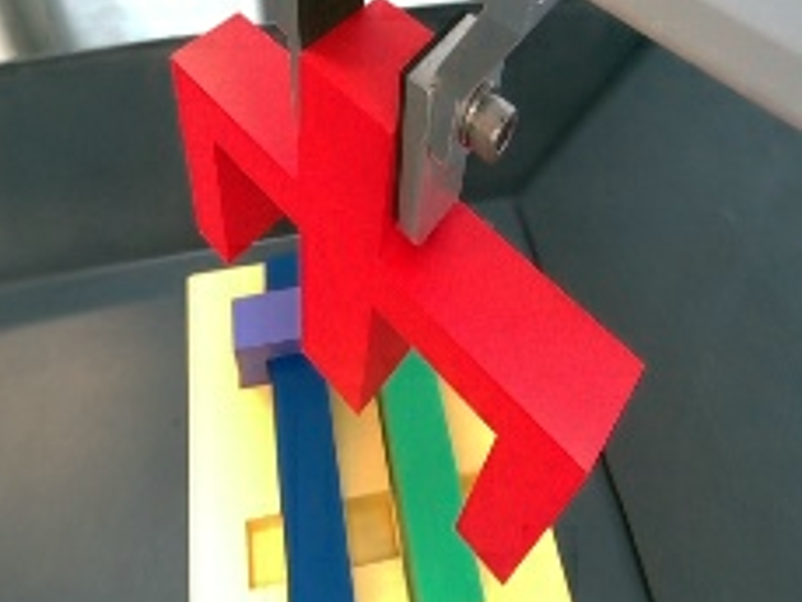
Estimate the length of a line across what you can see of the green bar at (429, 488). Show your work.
Real size ~ 3.8 cm
Edges: (396, 496), (458, 483)
Size in the image = sqrt((458 - 396)**2 + (496 - 483)**2) = 63 px
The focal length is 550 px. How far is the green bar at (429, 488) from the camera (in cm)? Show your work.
Depth = focal length * real size / size in the image = 550 * 3.8 / 63 = 33.2 cm
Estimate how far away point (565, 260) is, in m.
0.477
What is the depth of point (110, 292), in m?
0.486
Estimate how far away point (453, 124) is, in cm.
11.6
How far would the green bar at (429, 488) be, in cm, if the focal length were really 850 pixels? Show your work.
Depth = focal length * real size / size in the image = 850 * 3.8 / 63 = 51.3 cm
